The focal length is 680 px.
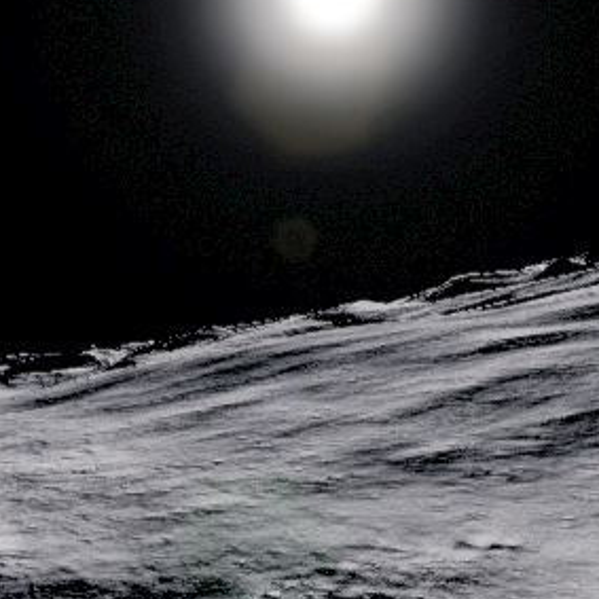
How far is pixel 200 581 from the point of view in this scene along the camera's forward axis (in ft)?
78.9

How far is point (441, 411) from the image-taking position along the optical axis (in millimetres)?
45532

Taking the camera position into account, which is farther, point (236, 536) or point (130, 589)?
point (236, 536)

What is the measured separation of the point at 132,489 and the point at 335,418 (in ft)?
58.1

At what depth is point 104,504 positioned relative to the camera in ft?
117

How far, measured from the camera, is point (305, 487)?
33178mm

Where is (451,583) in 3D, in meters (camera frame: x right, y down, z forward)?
(4.59, 8.68, 20.45)

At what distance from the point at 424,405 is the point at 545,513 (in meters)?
23.9

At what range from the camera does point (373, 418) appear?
157 feet

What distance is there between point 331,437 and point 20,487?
19.9 meters

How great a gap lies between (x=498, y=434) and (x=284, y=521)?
14.6m

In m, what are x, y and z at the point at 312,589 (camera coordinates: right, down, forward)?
(0.39, 9.52, 21.85)

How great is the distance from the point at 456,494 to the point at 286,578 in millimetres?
9119

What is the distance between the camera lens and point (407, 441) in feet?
129

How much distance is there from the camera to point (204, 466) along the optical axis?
138 feet

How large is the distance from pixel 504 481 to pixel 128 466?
86.7ft

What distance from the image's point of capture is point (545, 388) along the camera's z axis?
151ft

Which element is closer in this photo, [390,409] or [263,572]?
[263,572]

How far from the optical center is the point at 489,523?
24.7 metres

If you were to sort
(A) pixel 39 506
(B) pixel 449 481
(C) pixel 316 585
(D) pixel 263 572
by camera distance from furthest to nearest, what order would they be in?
1. (A) pixel 39 506
2. (B) pixel 449 481
3. (D) pixel 263 572
4. (C) pixel 316 585

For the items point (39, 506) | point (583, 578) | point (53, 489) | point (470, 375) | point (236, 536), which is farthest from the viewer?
point (470, 375)

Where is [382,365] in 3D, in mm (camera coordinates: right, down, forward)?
(9261, 7826, 76787)

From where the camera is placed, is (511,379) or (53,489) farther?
(511,379)
